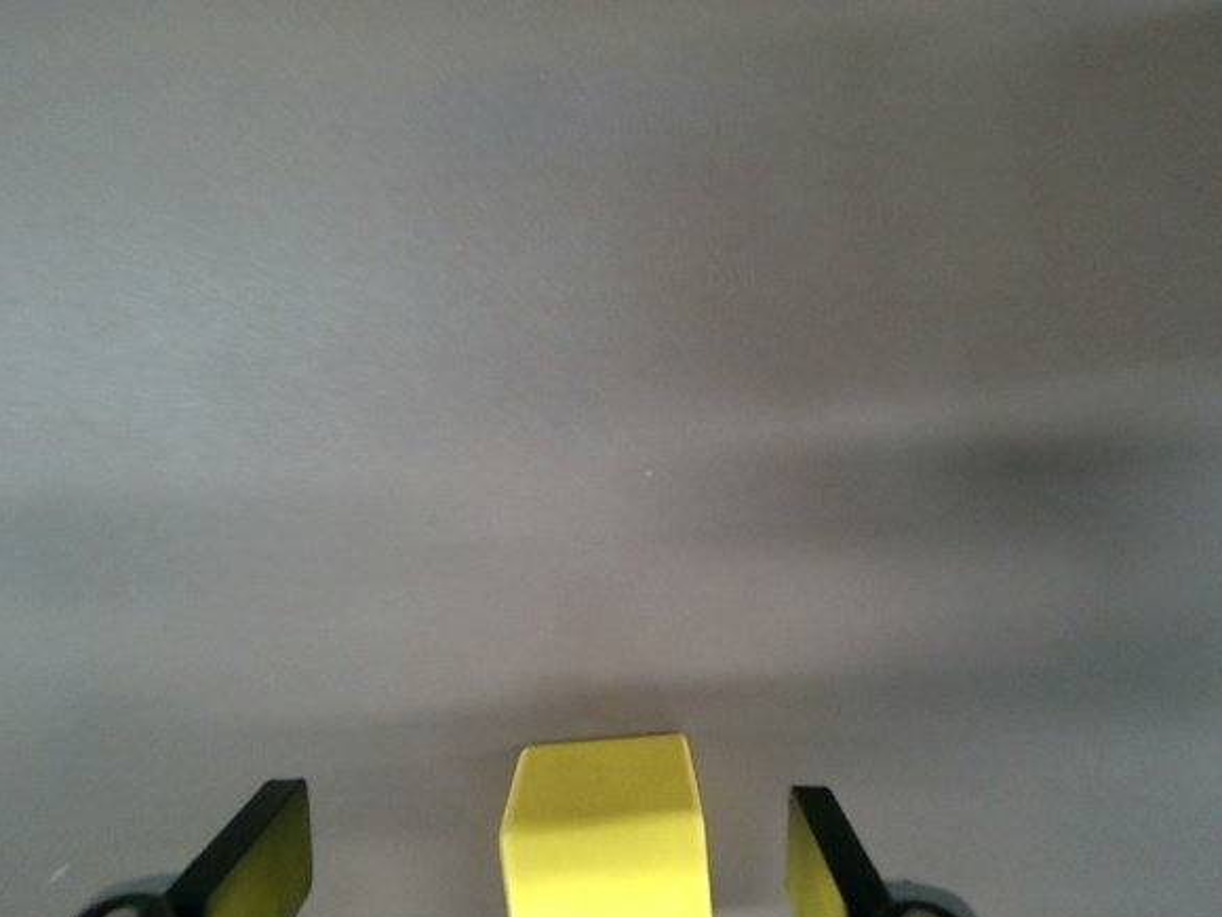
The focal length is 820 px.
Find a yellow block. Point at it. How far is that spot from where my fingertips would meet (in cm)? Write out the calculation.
Where the fingertips would meet: at (556, 806), depth ≈ 16.4 cm
Yellow block: at (607, 865), depth ≈ 19.5 cm
Forward = object depth - fingertip depth = 19.5 - 16.4 = 3.1 cm
Right of the fingertips ≈ 1.0 cm
Down from the fingertips ≈ 2.6 cm
Total distance = √(forward² + right² + down²) = √(3.1² + 1.0² + 2.6²) = 4.2 cm
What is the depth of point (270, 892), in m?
0.133
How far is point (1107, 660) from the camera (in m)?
0.239
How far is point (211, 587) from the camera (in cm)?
23.9
